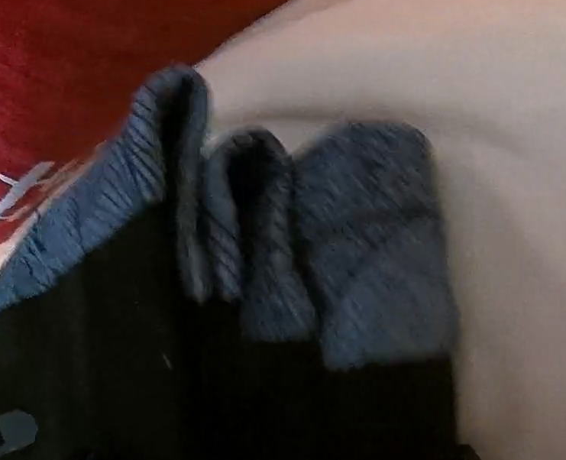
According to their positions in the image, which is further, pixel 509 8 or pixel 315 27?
pixel 315 27

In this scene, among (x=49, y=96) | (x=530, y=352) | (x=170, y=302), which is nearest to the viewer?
(x=530, y=352)

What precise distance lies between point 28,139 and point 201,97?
15.4 centimetres

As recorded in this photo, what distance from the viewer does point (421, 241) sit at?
0.10 m

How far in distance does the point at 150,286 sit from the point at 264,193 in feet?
0.12

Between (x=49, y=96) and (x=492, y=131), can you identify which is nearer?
(x=492, y=131)

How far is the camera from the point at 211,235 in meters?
0.11

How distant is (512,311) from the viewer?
87mm

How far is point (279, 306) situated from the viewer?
0.11 metres

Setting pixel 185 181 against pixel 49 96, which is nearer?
pixel 185 181

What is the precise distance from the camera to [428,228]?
103mm

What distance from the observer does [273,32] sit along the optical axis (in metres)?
0.15

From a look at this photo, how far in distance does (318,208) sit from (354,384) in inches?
1.67

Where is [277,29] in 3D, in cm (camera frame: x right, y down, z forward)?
(-0.1, -6.9, 15.0)

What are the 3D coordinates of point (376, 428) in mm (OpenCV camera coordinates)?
(21, 43, 96)

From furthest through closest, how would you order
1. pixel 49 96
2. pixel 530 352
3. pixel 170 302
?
1. pixel 49 96
2. pixel 170 302
3. pixel 530 352

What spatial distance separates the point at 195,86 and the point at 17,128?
0.14 metres

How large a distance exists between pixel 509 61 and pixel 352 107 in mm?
49

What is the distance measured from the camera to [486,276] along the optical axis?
92mm

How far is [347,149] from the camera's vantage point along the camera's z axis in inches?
4.53

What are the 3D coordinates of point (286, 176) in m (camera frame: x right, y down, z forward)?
(0.001, -0.014, 0.117)

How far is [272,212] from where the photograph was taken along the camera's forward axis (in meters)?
0.11

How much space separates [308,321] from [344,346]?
10 mm
